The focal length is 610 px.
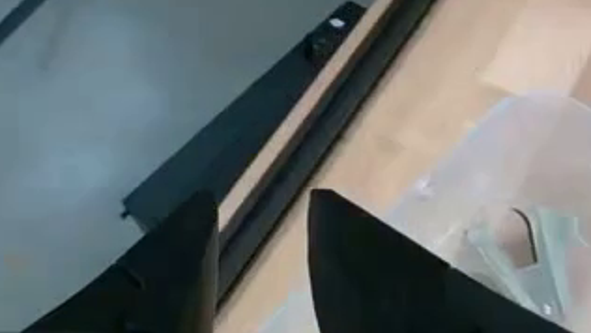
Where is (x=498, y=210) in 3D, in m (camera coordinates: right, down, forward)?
(0.108, 0.023, 0.353)

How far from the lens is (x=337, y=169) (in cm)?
37.1

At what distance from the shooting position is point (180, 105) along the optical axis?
1.45 m

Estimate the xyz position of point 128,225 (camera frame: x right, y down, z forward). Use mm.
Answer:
(-369, 130, 1308)

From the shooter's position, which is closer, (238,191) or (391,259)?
(391,259)

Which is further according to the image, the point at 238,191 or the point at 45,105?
the point at 45,105

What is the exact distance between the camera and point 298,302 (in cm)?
33.2

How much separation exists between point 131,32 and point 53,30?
0.790 feet

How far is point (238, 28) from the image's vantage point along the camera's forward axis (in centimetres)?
156.2

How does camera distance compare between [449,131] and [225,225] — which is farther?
[449,131]

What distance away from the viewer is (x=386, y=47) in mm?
396

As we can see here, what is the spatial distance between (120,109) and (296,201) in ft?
3.92

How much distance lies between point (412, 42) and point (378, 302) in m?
0.36

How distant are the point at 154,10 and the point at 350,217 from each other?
1634 millimetres

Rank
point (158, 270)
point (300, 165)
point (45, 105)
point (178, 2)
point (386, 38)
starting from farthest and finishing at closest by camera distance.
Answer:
point (178, 2), point (45, 105), point (386, 38), point (300, 165), point (158, 270)

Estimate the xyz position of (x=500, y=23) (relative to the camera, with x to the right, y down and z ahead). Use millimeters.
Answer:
(133, -95, 416)

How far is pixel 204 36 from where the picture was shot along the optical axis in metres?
1.56

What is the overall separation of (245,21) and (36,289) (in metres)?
0.84

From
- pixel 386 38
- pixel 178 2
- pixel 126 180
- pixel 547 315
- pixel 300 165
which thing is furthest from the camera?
pixel 178 2

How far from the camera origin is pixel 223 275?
1.076ft

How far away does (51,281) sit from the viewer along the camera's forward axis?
125.4 cm

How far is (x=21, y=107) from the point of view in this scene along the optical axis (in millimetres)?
1482

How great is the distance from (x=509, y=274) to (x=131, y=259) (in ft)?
0.96
